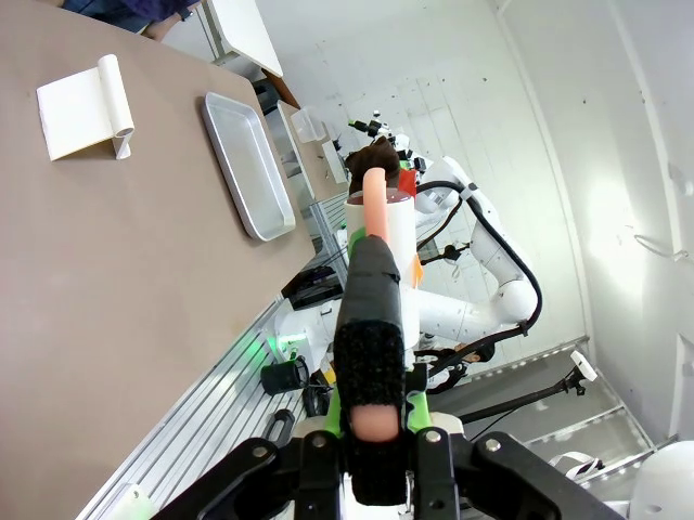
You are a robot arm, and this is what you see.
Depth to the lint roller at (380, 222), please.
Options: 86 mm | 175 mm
175 mm
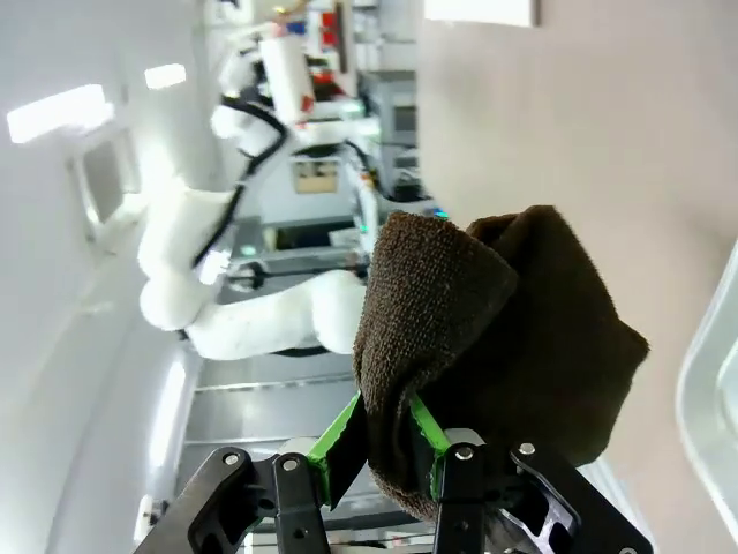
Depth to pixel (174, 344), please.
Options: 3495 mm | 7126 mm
3495 mm
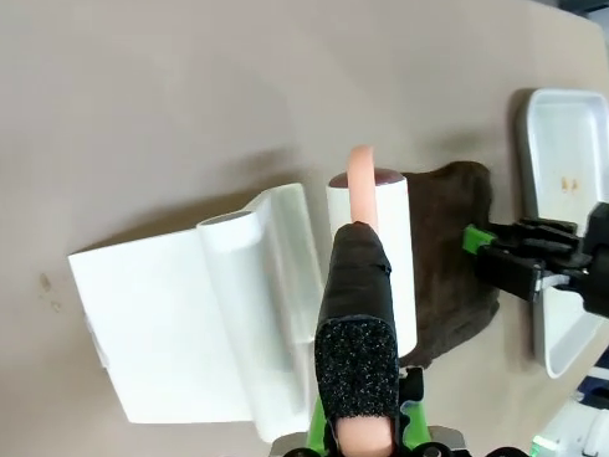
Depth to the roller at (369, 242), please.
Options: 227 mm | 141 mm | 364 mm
141 mm
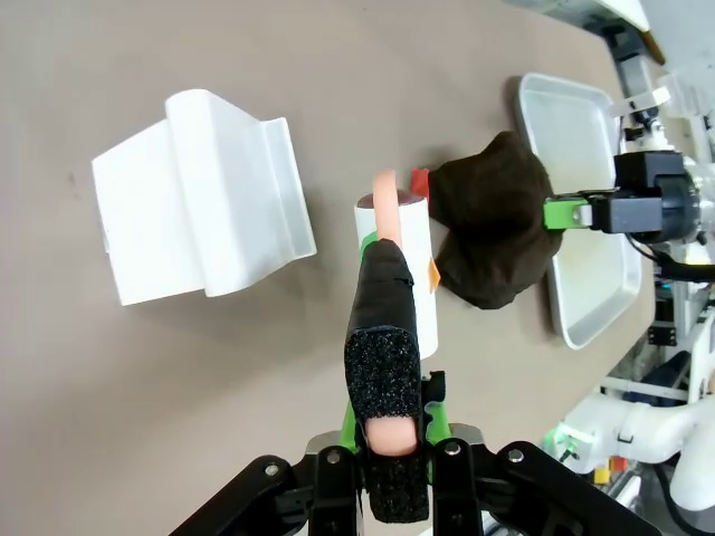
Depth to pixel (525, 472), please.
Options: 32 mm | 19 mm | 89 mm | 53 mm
89 mm
